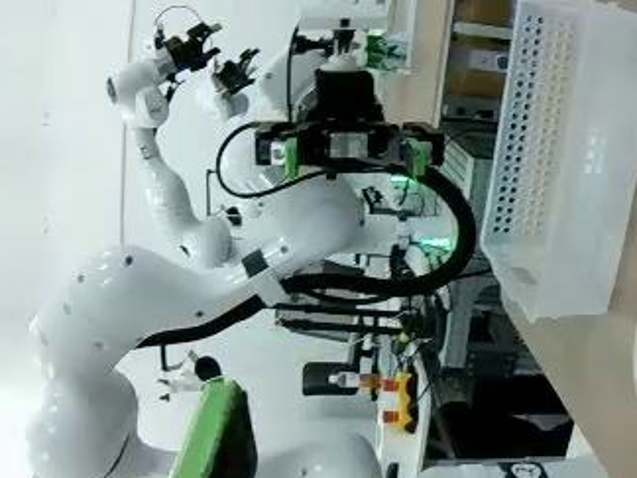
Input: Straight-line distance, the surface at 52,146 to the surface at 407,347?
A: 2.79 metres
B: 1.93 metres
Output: A
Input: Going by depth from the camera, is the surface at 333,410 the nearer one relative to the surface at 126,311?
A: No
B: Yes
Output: A
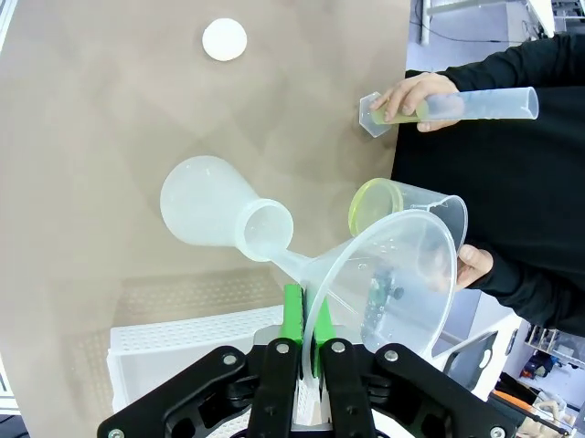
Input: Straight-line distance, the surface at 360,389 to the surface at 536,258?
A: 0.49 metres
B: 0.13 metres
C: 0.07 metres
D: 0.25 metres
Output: A
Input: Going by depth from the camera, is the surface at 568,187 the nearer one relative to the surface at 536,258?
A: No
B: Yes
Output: B
